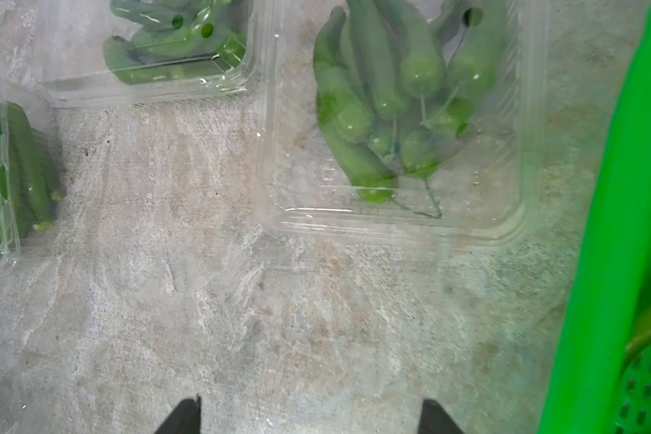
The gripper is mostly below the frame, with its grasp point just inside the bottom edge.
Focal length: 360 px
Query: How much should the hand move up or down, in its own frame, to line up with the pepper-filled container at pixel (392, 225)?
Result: 0.022 meters down
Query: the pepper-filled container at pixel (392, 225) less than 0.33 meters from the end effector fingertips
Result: yes
